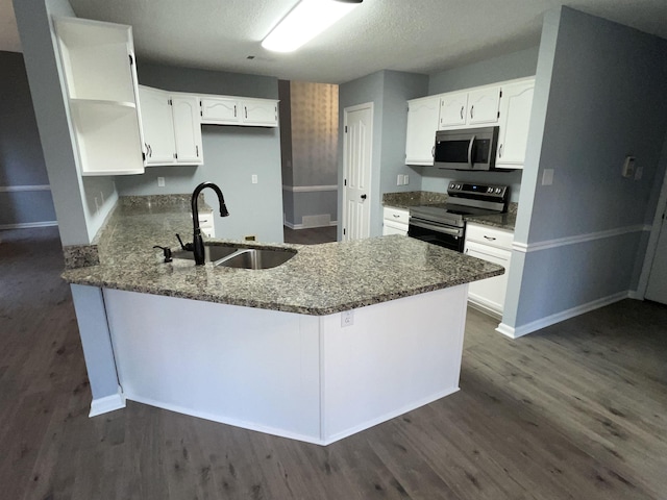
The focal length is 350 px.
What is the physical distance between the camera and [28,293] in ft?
12.4

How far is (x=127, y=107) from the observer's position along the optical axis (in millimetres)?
2076

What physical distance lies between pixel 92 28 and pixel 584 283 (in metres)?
4.16

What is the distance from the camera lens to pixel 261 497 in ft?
5.11

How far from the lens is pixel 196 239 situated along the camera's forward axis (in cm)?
191

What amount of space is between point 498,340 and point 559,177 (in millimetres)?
1376

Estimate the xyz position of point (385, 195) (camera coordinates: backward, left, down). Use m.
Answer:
(-4.36, -0.64, -0.68)

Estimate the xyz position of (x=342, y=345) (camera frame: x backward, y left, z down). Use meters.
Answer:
(-1.74, -0.04, 0.47)

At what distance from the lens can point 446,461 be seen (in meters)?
1.75

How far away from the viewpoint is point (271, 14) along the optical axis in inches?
96.7

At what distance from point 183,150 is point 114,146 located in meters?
1.79

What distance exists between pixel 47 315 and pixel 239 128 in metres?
2.84

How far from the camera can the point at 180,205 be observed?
13.4 ft

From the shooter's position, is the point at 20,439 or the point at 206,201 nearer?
the point at 20,439

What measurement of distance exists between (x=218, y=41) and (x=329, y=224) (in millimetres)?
4398

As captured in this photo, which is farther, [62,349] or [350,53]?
[350,53]

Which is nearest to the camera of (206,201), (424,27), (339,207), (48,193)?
(424,27)

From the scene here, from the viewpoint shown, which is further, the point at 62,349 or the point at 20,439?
the point at 62,349

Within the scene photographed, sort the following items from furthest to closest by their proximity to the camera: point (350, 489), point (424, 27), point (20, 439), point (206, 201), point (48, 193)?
point (48, 193)
point (206, 201)
point (424, 27)
point (20, 439)
point (350, 489)

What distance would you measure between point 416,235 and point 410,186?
36.3 inches

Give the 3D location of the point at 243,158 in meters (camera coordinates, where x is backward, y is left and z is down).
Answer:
(-4.53, 1.16, -1.18)

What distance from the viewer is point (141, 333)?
196 centimetres

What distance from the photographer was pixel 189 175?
422cm
